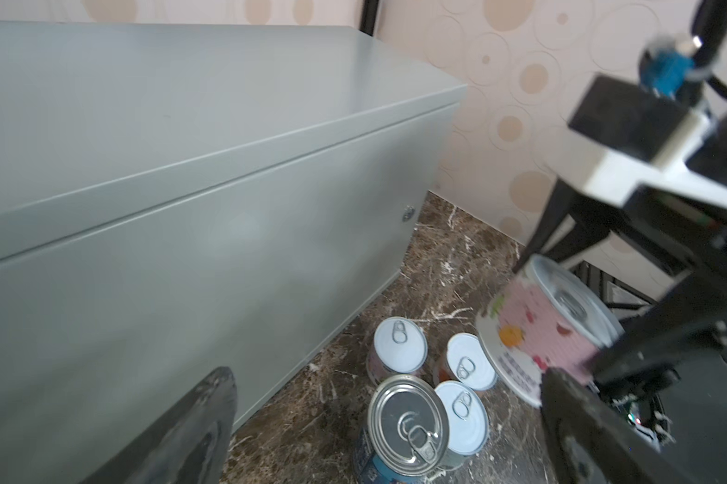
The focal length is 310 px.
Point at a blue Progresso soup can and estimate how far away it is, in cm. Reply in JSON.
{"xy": [403, 434], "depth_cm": 30.6}
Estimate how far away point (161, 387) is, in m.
0.224
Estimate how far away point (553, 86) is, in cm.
66.6
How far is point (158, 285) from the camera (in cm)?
17.9
